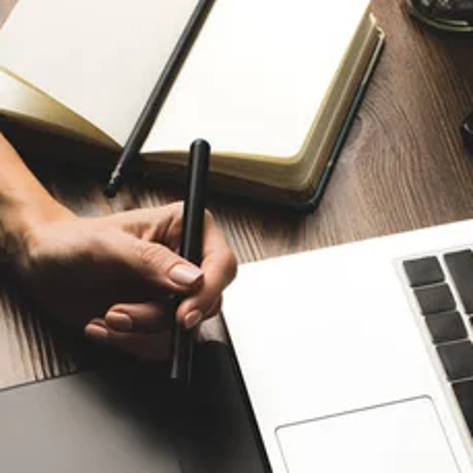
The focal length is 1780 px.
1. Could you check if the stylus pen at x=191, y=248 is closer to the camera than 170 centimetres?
yep
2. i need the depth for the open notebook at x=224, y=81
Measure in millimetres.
1086 millimetres
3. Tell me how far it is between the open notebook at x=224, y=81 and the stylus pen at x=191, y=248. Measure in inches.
5.6 inches
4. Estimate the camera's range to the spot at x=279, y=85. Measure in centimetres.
108.2 centimetres
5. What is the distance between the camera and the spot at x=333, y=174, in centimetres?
111.1 centimetres
